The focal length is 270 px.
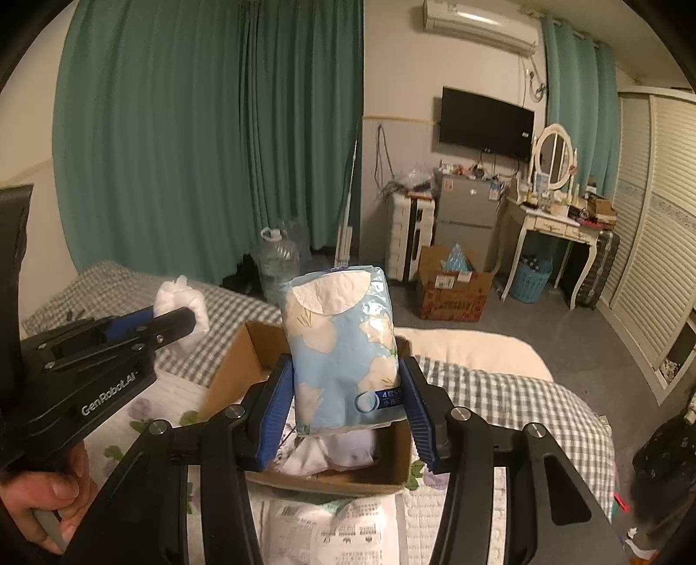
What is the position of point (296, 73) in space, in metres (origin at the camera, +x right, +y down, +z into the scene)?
(-0.387, -1.655, 1.505)

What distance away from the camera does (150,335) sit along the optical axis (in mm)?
114

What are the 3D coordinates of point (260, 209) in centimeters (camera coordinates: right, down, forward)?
(-72.7, -68.5, 209.8)

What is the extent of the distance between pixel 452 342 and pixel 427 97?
1.795 metres

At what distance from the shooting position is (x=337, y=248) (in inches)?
81.36

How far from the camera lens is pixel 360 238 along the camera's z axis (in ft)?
7.021

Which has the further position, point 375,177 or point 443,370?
point 375,177

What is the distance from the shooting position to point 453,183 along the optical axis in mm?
1443

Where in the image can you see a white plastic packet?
[335,530]

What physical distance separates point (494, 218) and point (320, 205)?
132.3 centimetres

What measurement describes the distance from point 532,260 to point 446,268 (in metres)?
0.866

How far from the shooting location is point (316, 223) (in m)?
2.145

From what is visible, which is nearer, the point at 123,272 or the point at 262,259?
the point at 123,272

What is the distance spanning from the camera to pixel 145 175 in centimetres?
94.1

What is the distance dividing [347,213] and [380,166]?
443mm

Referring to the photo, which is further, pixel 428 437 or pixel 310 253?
pixel 310 253

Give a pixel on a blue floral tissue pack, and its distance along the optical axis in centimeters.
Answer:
[344, 348], 10.8 centimeters

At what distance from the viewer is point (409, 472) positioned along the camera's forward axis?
0.198 m

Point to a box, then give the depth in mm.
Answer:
[235,370], 298 mm

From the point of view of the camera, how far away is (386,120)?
1.634 m
